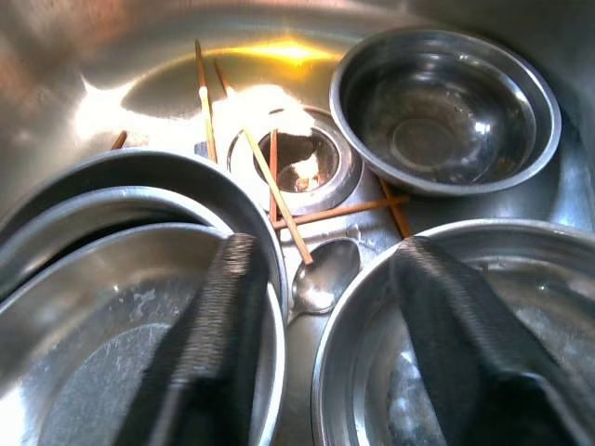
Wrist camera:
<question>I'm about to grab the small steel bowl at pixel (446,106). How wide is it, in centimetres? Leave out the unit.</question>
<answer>16.0</answer>
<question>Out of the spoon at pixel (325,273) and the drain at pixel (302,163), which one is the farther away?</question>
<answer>drain</answer>
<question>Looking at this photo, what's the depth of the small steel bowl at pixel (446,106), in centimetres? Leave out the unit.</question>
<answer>30.7</answer>
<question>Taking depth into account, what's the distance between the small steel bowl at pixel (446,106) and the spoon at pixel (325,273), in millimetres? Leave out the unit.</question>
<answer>174</answer>
